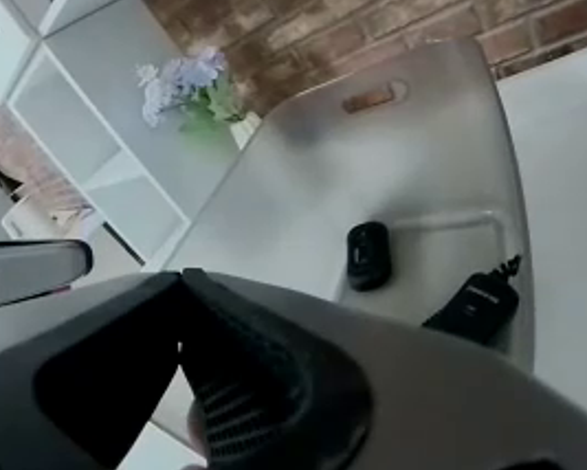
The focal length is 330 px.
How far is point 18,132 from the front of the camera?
1.199 m

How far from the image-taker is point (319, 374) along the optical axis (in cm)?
7.2

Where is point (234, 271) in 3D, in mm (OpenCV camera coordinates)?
(-58, 38, 348)

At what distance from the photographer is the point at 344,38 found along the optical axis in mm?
511

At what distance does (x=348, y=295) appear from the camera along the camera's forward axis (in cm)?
47.5

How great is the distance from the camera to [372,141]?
16.54 inches

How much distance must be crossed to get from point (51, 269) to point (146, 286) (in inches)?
4.77

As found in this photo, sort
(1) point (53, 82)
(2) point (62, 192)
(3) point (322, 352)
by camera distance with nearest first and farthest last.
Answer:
1. (3) point (322, 352)
2. (1) point (53, 82)
3. (2) point (62, 192)

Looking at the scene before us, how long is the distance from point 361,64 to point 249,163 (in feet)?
1.054

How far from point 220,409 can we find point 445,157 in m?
0.385

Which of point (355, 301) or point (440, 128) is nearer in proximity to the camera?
point (440, 128)

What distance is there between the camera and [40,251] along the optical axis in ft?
0.543

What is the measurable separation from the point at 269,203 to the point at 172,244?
1.428 ft

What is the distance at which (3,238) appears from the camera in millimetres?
1889

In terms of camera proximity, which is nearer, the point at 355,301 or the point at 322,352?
the point at 322,352

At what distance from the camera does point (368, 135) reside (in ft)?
1.356

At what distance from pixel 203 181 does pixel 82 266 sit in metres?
0.391

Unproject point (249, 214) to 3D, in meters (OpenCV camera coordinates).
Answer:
(-0.047, -0.022, 0.370)

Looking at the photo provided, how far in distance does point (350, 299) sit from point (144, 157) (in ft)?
1.153

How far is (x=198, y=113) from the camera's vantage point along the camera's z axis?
480 mm

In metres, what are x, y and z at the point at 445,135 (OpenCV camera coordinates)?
(0.177, -0.102, 0.379)

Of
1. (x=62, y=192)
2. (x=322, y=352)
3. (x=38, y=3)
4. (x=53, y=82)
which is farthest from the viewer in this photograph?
(x=62, y=192)

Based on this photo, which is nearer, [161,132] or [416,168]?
[416,168]
